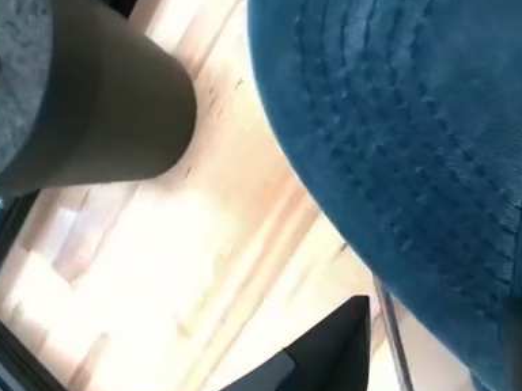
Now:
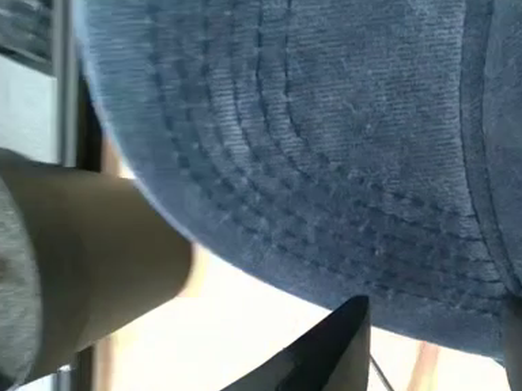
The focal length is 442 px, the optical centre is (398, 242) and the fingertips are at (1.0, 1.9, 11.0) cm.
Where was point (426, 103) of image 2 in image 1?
out of view
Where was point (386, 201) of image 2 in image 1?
[454, 156]
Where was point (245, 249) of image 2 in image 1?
[304, 137]
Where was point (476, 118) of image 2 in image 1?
out of view
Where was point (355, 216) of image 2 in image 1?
[418, 155]
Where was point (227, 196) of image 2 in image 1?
[319, 79]
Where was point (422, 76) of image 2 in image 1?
out of view
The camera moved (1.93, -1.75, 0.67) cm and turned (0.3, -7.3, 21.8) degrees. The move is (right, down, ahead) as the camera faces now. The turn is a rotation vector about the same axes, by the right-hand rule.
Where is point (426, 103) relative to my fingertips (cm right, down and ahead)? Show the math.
Same point in image 1: out of view, so can't triangulate
Estimated depth: about 9.3 cm
Right of the camera = (x - centre x) * depth / focal length = (426 - 398) * 9.3 / 442 = 0.6 cm
Down from the camera = (y - centre y) * depth / focal length = (103 - 242) * 9.3 / 442 = -2.9 cm
From the fingertips = (right, down, depth) - fingertips = (0.6, -2.9, 9.3) - (1.0, 1.9, 11.0) = (-0.4, -4.8, -1.7) cm
If I closed now, would that point be between the fingertips? no
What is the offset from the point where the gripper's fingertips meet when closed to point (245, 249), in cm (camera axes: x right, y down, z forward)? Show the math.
Same point in image 1: (304, 137)
Lens distortion: small
Corrected for the turn = (304, 137) rotated by (-0.3, 7.3, -21.8) degrees = (330, 173)
Parallax in x = 330 - 245 = 85 px
Pixels from centre = 330 - 398 = -68 px
Depth = (focal length * move right - pixels from centre * move ahead) / parallax = (442 * 1.93 - (-68) * 0.67) / 85 = (853.06 - (-45.56)) / 85 = 898.62 / 85 = 10.6 cm
Right of the camera = (x - centre x) * depth / focal length = (245 - 398) * 10.6 / 442 = -3.7 cm
Down from the camera = (y - centre y) * depth / focal length = (249 - 242) * 10.6 / 442 = 0.2 cm
From the fingertips = (right, down, depth) - fingertips = (-3.7, 0.2, 10.6) - (1.0, 1.9, 11.0) = (-4.7, -1.7, -0.4) cm
If I closed now, would that point be between the fingertips? maybe
